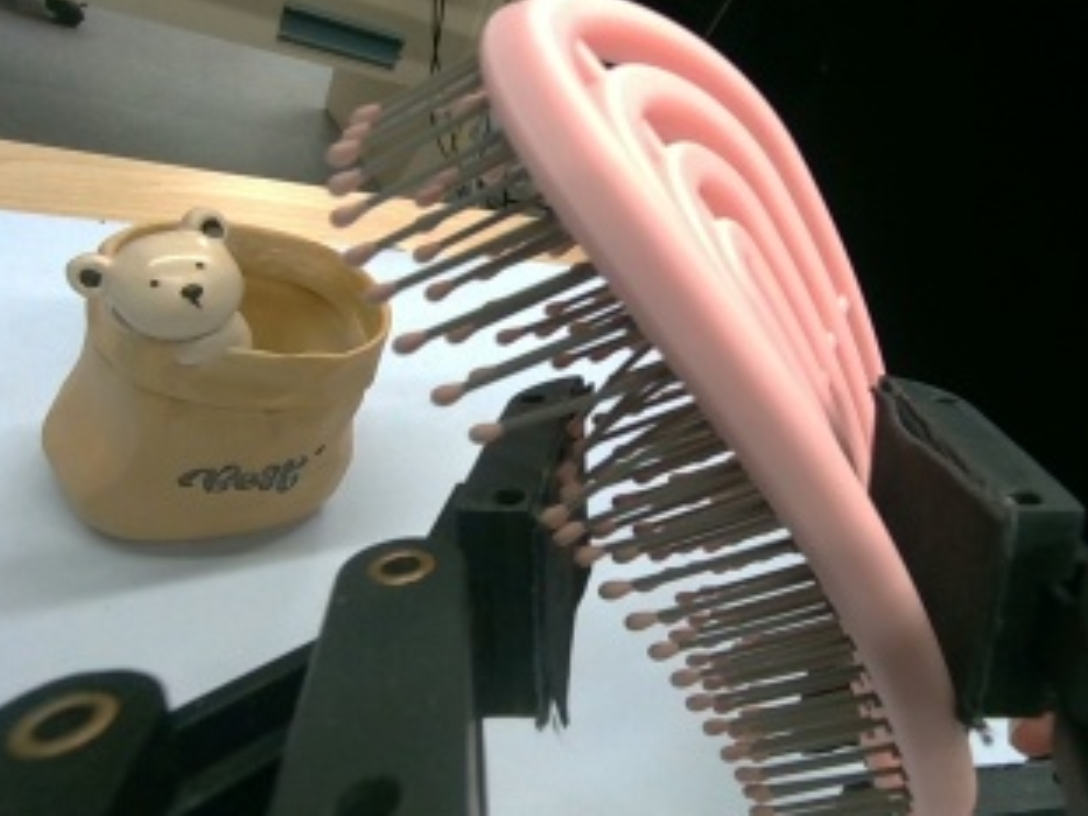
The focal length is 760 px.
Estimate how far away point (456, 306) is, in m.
0.411
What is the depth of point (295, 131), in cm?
178.0
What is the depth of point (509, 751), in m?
0.233
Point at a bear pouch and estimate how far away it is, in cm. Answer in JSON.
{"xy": [208, 397], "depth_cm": 20.0}
